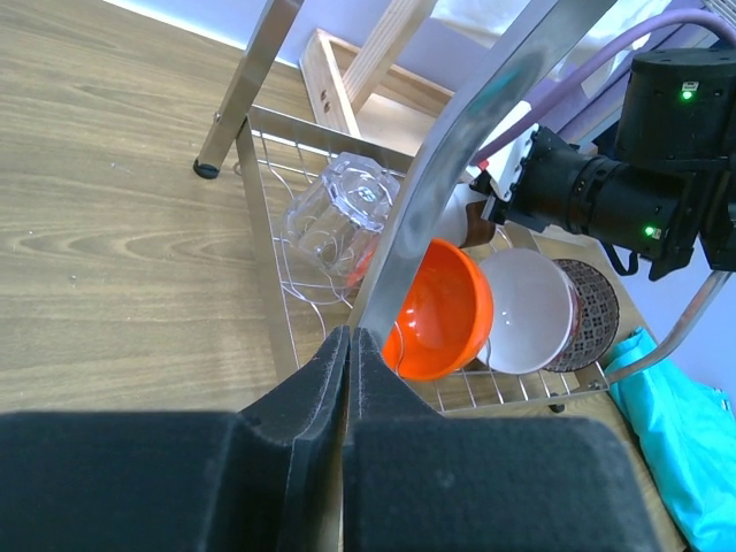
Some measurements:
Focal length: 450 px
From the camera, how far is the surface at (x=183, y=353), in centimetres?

32.1 centimetres or so.

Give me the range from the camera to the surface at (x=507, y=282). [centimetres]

Estimated at 40.3 centimetres.

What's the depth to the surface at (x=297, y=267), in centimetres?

Its depth is about 41.7 centimetres.

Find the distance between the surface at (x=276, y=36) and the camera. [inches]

Close to 12.7 inches.

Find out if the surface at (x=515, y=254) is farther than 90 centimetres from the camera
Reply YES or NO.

NO

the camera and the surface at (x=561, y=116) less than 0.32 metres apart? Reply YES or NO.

NO

